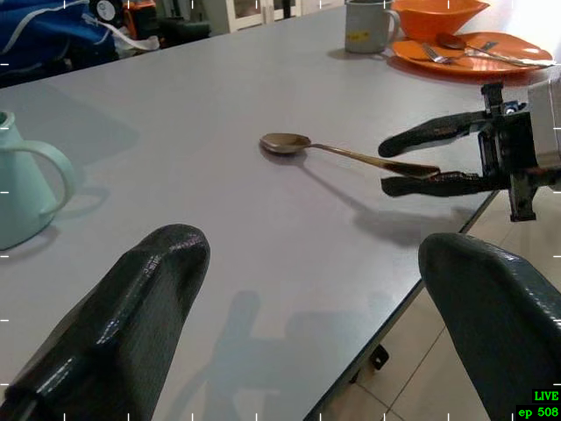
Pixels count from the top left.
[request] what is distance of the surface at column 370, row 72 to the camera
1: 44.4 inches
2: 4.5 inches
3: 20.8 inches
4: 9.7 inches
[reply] 3
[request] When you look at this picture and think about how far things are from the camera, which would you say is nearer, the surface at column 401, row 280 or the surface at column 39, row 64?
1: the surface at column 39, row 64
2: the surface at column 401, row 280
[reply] 2
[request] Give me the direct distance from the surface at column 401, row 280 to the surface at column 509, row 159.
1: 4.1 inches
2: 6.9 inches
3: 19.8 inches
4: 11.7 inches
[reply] 1
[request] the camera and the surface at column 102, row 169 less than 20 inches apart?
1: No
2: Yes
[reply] 2
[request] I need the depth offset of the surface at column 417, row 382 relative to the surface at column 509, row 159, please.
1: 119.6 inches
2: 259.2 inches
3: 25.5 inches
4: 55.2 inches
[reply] 3
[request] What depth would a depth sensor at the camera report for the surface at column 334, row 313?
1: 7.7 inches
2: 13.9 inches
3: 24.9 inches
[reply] 1
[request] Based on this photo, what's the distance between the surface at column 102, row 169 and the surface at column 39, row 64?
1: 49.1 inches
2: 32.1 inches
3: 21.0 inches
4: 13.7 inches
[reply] 3
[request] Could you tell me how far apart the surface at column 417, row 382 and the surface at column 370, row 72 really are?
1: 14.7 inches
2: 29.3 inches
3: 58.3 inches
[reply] 2
